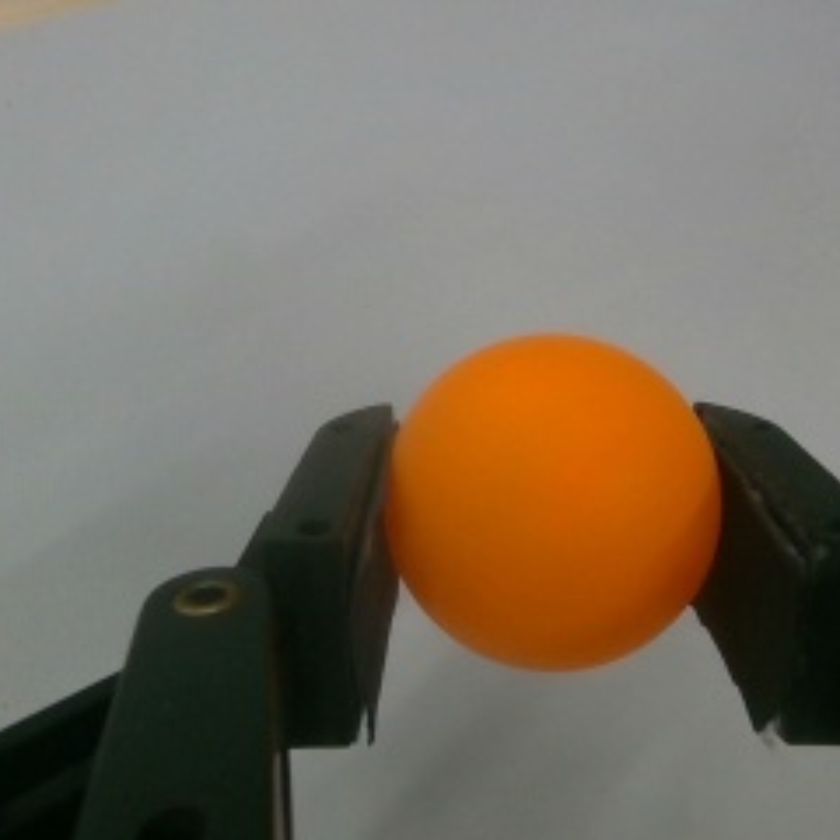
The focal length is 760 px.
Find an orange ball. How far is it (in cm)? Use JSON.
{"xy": [554, 488], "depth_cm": 6.7}
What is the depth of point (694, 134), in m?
0.273
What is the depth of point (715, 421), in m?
0.091
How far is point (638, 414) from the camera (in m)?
0.072
